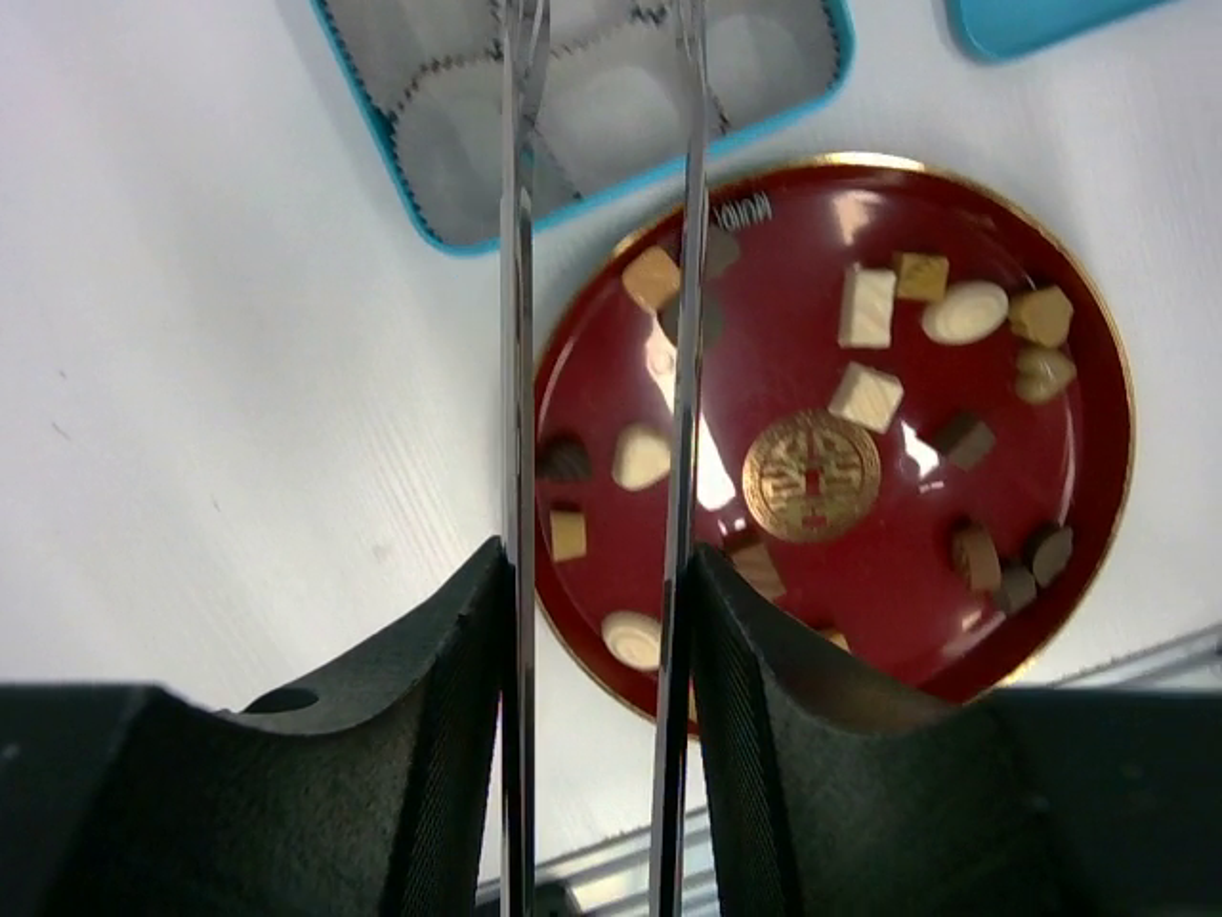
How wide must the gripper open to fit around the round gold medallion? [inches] 2.7 inches
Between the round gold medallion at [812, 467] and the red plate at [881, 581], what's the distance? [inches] 3.0 inches
